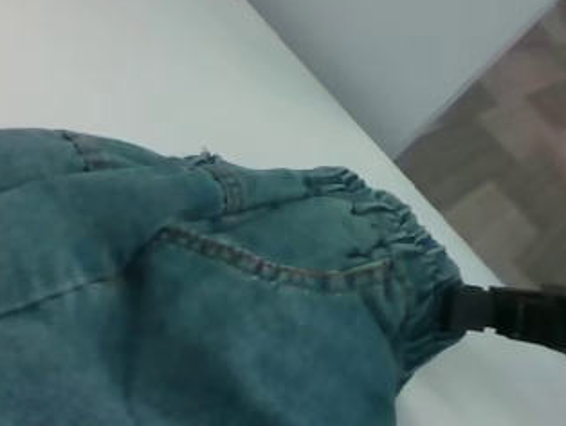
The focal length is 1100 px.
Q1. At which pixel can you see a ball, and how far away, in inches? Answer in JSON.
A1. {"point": null, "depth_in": null}

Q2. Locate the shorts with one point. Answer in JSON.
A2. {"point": [404, 260]}

